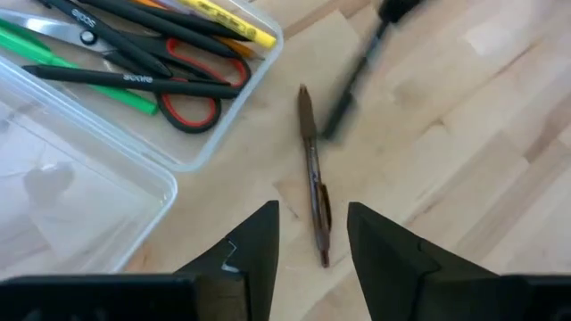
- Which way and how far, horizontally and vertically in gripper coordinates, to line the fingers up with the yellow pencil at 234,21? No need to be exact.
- 49 mm left and 81 mm up
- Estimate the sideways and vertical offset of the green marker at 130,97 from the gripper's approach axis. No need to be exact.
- 122 mm left and 30 mm up
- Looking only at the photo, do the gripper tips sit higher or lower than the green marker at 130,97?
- lower
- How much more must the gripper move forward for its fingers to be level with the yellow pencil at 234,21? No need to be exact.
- approx. 132 mm
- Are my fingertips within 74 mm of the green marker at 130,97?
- no
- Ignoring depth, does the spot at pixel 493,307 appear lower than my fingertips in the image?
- yes
